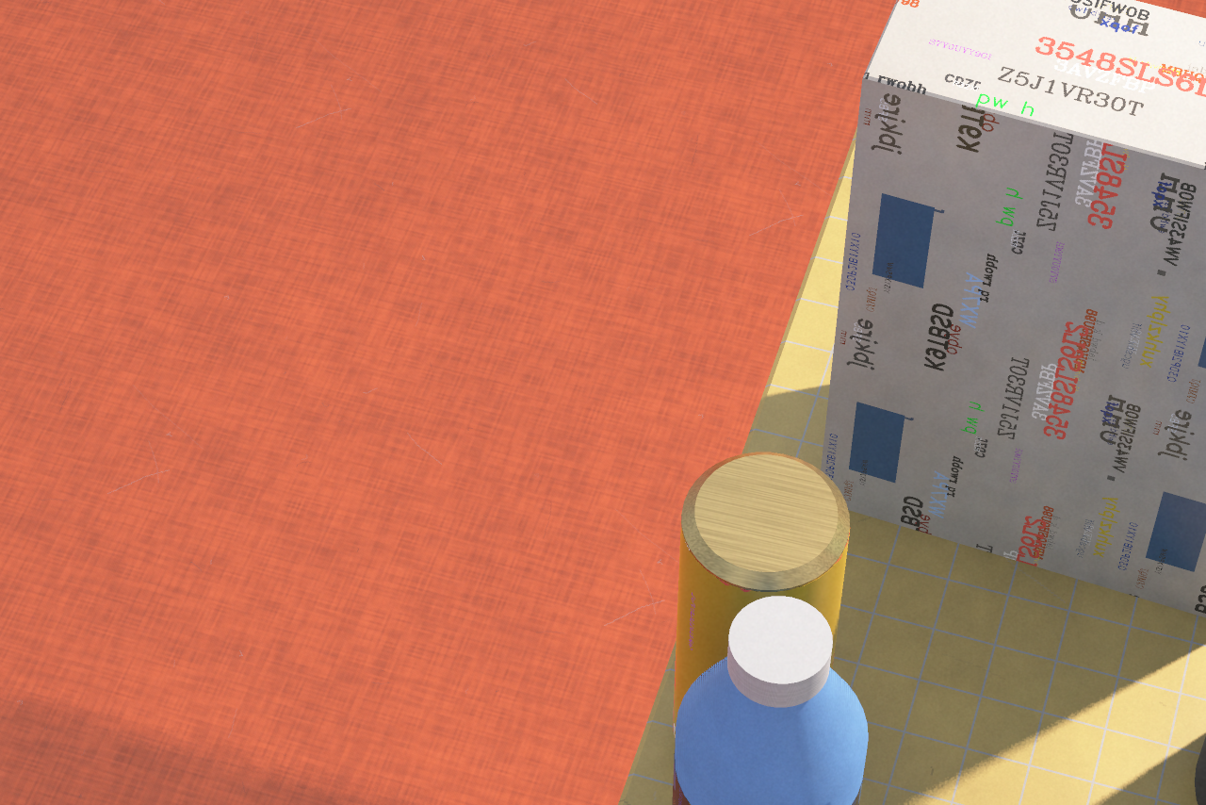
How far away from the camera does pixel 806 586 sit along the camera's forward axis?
87.9 cm

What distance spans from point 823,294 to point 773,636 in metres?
0.32

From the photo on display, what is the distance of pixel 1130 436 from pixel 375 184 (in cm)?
138.9

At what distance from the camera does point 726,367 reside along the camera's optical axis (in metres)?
2.17

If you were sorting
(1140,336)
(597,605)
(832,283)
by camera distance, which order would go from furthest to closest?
(597,605), (832,283), (1140,336)

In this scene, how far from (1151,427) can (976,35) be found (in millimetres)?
156

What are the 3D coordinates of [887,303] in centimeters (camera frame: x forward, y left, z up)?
(95.3, -9.5, 3.3)

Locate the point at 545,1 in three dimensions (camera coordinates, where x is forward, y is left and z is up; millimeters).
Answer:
(2415, 49, 341)

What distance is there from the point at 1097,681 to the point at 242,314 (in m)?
1.29

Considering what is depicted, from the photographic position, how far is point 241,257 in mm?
2241

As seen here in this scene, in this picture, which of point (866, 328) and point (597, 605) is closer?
point (866, 328)

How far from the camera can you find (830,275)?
1.12 metres

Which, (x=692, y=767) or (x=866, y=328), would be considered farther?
(x=866, y=328)

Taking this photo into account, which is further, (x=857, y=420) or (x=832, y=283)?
(x=832, y=283)

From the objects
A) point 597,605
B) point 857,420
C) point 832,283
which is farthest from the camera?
point 597,605

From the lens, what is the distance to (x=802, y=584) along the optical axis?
0.88 metres

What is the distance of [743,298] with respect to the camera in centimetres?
221.7

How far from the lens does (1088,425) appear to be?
96.4 centimetres

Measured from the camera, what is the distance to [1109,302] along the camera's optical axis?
0.91m

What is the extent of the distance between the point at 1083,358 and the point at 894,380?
0.242ft

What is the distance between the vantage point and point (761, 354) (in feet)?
7.16

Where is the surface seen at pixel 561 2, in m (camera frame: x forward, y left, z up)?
(2.414, 0.036, 0.341)

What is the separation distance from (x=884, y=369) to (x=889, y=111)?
12.7 cm
